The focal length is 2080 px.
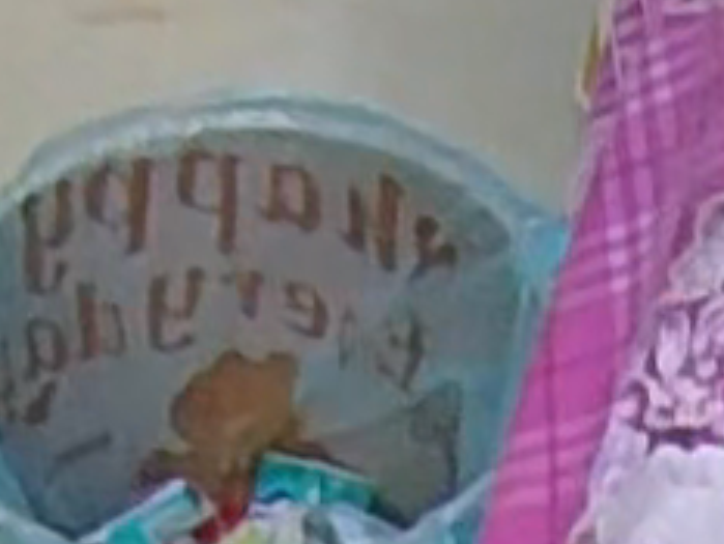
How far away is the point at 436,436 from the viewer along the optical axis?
98.9 centimetres

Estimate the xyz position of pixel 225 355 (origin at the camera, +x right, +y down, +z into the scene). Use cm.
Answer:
(-6.3, 3.9, 97.6)

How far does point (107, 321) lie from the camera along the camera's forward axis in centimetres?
93.9

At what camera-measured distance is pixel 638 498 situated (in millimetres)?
582

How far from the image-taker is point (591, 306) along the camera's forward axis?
70.8 cm

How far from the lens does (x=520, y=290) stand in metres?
0.830

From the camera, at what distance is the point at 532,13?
4.577ft

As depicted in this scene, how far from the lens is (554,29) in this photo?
139.9 centimetres

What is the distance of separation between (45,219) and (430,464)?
0.240m

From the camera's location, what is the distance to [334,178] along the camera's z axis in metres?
0.895

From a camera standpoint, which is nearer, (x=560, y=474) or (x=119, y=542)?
(x=560, y=474)

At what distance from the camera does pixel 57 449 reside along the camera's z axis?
968 millimetres

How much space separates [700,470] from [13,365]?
40.6cm

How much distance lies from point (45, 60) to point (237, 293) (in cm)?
42.9

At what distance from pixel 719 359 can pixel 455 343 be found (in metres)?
0.311

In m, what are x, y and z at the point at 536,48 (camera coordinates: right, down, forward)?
(0.117, -0.150, 1.397)

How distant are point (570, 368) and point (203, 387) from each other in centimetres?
32.4

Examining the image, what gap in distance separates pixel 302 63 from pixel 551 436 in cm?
73.2

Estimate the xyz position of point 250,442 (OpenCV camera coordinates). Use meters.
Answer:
(-0.054, 0.083, 1.013)
